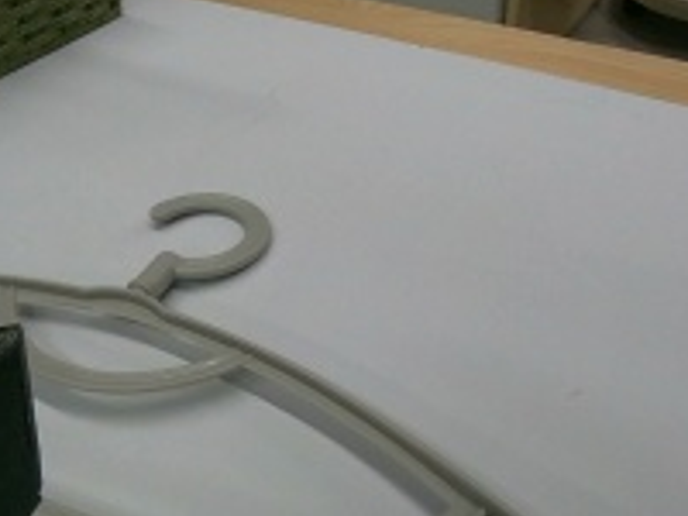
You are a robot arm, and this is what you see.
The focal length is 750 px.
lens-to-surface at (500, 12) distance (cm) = 153.4
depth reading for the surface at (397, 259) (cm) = 33.0
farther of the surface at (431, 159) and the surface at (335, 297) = surface at (431, 159)
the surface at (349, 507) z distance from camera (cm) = 23.6
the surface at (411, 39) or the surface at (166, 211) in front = surface at (166, 211)
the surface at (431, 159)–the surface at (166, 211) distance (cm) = 13.6
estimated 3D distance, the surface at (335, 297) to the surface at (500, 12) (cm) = 136.0
